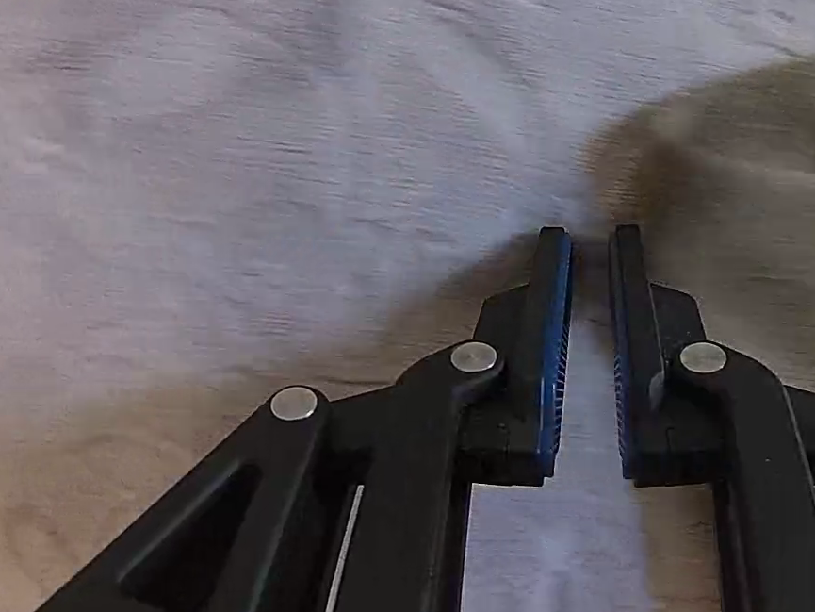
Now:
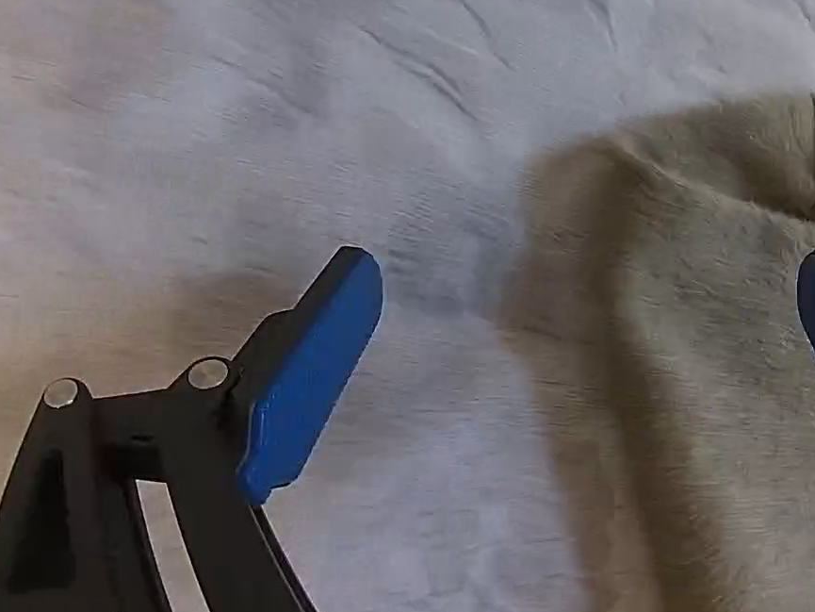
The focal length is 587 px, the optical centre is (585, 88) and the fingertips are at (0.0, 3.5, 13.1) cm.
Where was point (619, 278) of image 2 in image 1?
[685, 263]
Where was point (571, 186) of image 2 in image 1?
[629, 158]
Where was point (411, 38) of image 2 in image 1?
out of view
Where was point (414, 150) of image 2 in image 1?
[447, 112]
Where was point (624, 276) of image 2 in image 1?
[691, 260]
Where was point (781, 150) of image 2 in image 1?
out of view
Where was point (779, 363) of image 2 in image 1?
out of view
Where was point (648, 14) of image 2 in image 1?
out of view
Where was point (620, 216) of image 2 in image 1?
[683, 195]
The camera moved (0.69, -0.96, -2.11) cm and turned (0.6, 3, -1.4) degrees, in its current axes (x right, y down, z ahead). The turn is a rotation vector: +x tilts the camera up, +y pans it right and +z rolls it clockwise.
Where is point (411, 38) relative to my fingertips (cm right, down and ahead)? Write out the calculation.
Same point in image 1: out of view, so can't triangulate
Depth by eye ≈ 14.5 cm
Right of the camera ≈ -4.5 cm
Down from the camera ≈ -1.3 cm
From the fingertips = (right, down, depth) - fingertips = (-4.5, -1.3, 14.5) - (0.0, 3.5, 13.1) = (-4.5, -4.8, 1.4) cm
Between the fingers? no
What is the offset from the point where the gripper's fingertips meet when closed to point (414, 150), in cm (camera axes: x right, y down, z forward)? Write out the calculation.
Same point in image 1: (447, 112)
Lens distortion: small
With the camera's turn undone = (447, 112) rotated by (-0.6, -3, 1.4) degrees = (413, 115)
Parallax in y = 115 - 150 = -35 px
Pixels from centre = 115 - 88 = 27 px
Depth = (focal length * move down - pixels from centre * move ahead) / parallax = (587 * (-0.96) - 27 * (-2.11)) / (-35) = (-563.52 - (-56.97)) / (-35) = -506.55 / (-35) = 14.5 cm
Right of the camera ≈ -4.4 cm
Down from the camera ≈ 1.6 cm
From the fingertips = (right, down, depth) - fingertips = (-4.4, 1.6, 14.5) - (0.0, 3.5, 13.1) = (-4.4, -1.9, 1.4) cm
Between the fingers? no
